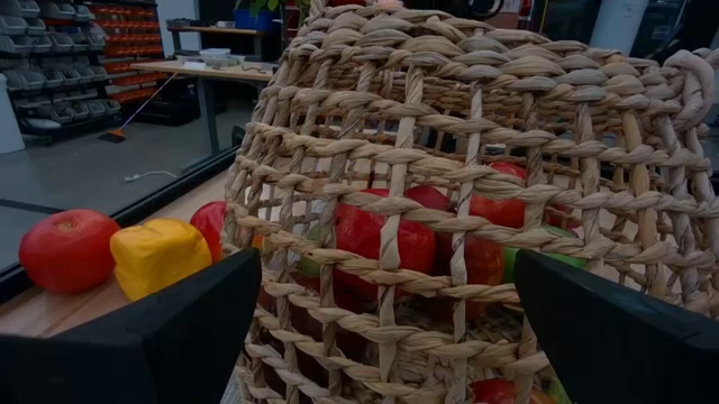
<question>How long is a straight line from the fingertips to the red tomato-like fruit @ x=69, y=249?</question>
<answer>It measures 0.334 metres.</answer>
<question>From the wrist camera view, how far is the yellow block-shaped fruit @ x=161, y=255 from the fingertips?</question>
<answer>The yellow block-shaped fruit @ x=161, y=255 is 0.265 metres away.</answer>
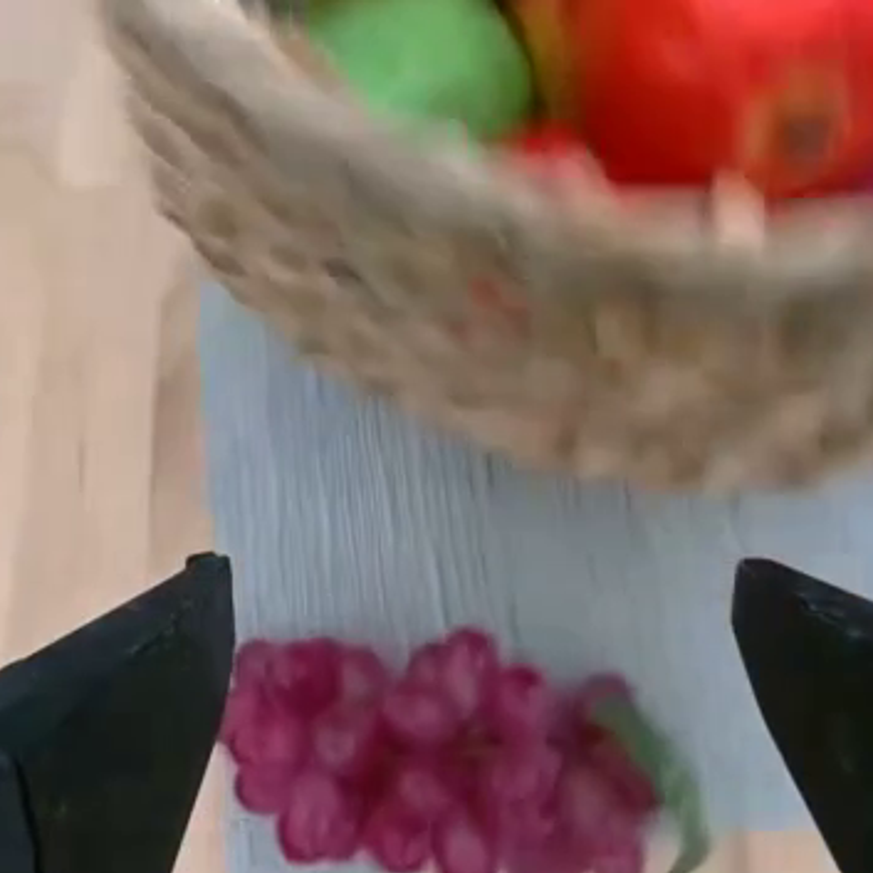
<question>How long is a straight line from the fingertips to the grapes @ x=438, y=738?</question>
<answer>It measures 0.116 metres.</answer>
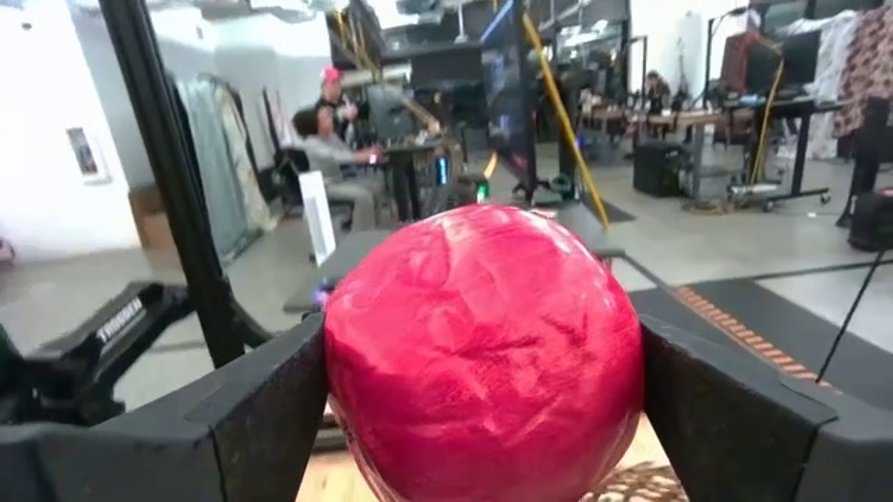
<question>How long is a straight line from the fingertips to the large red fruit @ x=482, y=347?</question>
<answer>It measures 0.026 metres.</answer>
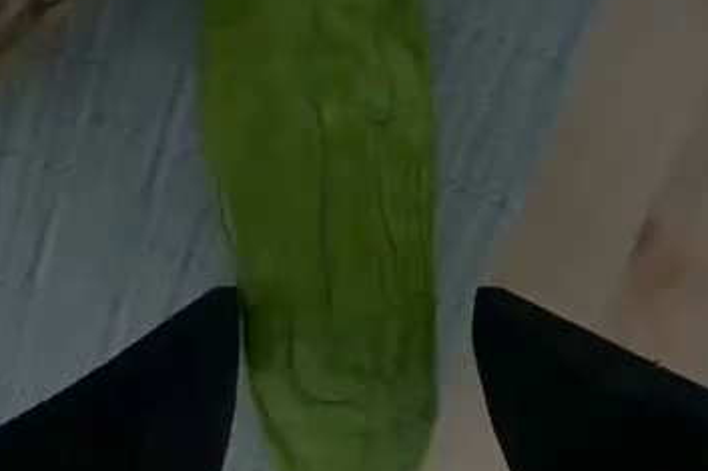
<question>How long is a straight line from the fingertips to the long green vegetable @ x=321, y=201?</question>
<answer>It measures 0.021 metres.</answer>
